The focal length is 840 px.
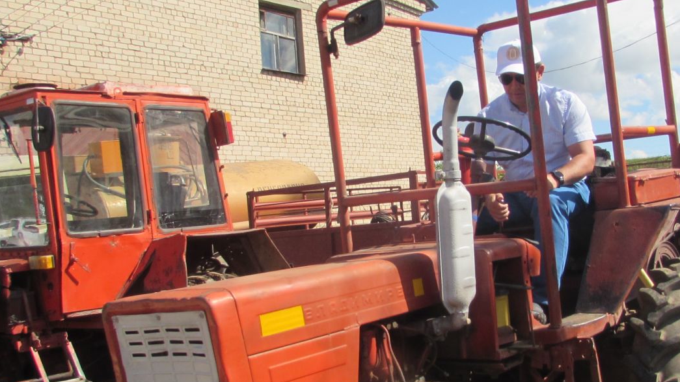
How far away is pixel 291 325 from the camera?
2392mm

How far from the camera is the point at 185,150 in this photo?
6.09 meters

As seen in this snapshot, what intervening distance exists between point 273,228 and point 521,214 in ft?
12.6

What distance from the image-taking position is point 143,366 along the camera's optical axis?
244 cm

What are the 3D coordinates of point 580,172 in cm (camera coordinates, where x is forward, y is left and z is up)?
(347, -101, 8)

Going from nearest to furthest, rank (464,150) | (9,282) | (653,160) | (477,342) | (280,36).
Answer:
(477,342)
(464,150)
(9,282)
(280,36)
(653,160)

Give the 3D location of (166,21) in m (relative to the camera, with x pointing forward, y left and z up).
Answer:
(11.46, 2.32, 2.27)

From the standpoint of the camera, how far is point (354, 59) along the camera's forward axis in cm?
1419

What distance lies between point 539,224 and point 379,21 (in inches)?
38.1

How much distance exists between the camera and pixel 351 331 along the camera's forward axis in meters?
2.54

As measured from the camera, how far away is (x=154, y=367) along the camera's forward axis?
2.40 m

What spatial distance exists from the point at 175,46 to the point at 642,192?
8768 mm

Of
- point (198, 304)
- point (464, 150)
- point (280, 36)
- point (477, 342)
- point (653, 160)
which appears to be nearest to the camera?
point (198, 304)

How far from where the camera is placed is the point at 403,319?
2896 mm

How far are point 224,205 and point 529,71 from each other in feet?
12.1

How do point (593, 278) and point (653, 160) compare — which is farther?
point (653, 160)

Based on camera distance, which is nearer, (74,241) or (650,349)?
(650,349)

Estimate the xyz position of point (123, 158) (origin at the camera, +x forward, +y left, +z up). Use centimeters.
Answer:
(569, 144, 22)

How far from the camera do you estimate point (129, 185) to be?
570 cm

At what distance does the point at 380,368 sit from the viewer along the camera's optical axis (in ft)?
8.88

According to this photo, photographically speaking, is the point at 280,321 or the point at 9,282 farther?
the point at 9,282

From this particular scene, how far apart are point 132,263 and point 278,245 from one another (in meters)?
1.70

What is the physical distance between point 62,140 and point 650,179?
3.59 metres
